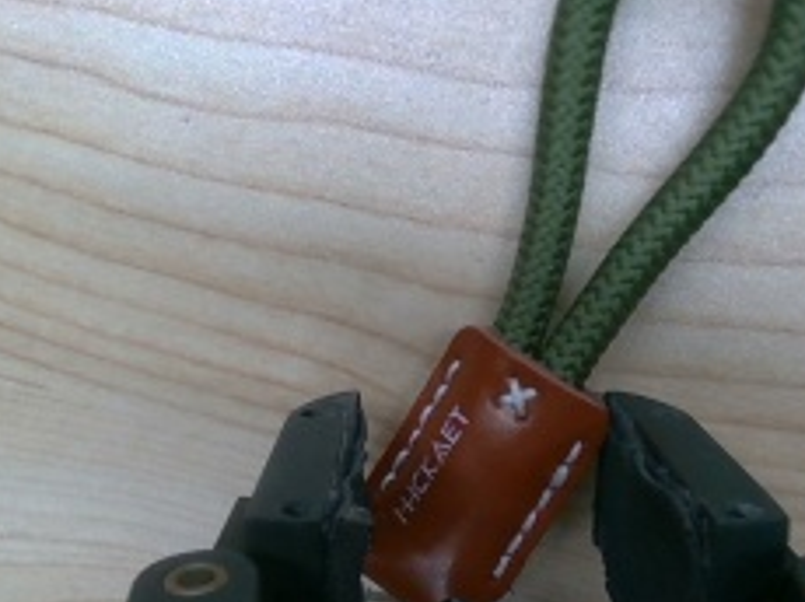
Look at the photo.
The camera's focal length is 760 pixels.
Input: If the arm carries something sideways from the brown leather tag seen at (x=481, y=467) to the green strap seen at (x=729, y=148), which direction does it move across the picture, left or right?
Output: Right.
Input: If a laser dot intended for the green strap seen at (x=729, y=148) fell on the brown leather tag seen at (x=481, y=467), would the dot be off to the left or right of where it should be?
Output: Left.
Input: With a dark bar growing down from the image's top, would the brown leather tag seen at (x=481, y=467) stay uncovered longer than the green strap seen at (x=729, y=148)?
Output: Yes.
